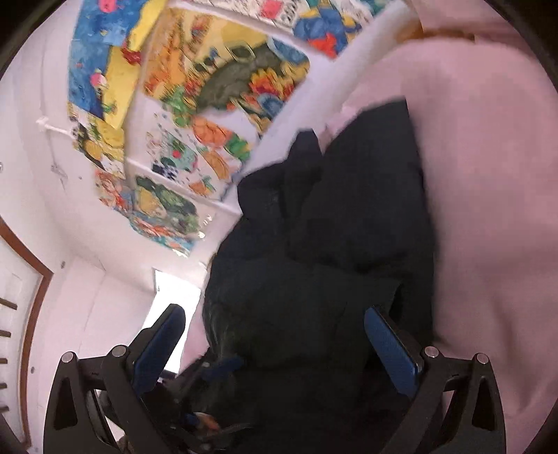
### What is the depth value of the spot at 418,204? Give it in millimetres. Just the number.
117

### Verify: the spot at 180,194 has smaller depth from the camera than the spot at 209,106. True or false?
false

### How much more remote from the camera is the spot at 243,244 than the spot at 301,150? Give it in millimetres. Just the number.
128

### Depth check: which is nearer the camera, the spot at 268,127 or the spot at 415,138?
spot at 415,138

